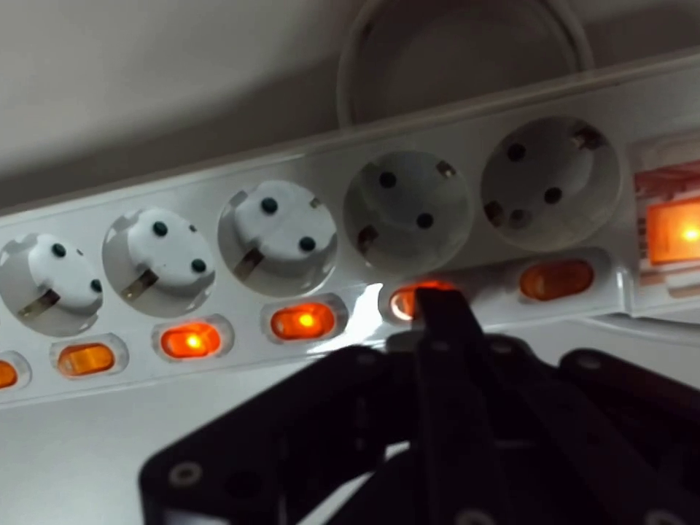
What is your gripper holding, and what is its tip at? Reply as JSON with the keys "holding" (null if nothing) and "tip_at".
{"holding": null, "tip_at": "an orange switch on the power strip"}
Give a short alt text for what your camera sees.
Black gripper at a white power strip's switches
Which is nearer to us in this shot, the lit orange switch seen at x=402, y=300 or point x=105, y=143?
The lit orange switch seen at x=402, y=300 is closer.
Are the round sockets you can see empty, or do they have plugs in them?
All empty
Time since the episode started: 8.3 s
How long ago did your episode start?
8.3 s
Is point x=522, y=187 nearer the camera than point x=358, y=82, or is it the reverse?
Point x=522, y=187.
